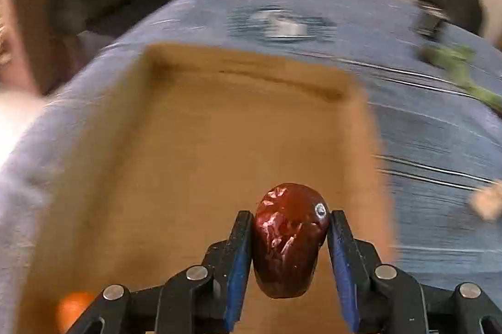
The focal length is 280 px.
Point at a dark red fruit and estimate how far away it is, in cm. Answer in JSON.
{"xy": [291, 217], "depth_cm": 10.4}
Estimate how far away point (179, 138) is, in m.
0.22
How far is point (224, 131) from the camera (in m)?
0.23
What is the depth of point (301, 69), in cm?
25.9
